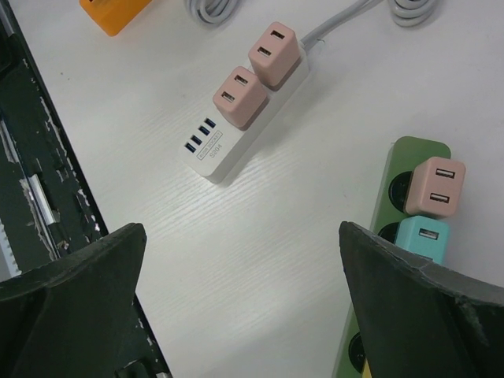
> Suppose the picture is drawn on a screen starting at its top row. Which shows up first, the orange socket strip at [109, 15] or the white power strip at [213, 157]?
the orange socket strip
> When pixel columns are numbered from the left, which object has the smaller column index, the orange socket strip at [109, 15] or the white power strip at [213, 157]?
the orange socket strip
